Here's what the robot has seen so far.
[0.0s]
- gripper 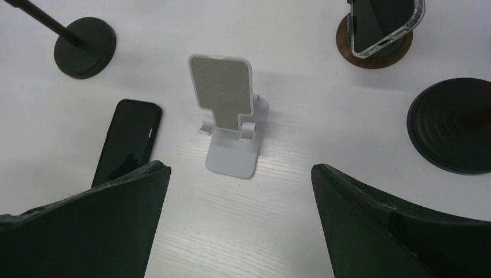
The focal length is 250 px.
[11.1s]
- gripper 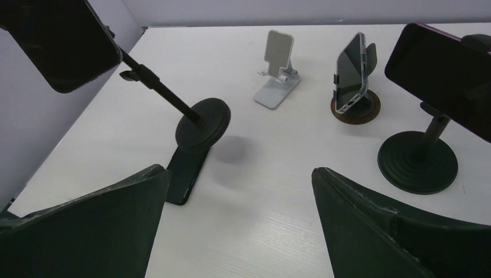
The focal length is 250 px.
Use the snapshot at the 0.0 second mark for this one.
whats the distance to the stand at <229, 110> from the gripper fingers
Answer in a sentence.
The stand at <229, 110> is 13.4 centimetres away.

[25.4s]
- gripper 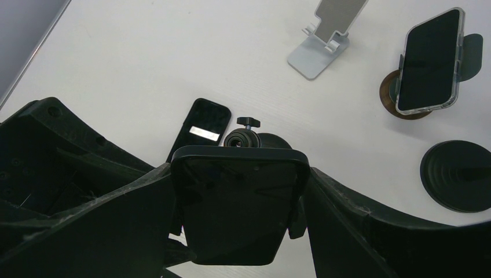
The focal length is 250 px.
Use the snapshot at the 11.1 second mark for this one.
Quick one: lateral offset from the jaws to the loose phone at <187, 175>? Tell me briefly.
Close to 11.4 centimetres to the left.

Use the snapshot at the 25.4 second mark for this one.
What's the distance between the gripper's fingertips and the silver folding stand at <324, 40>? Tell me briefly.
About 35.8 centimetres straight-line.

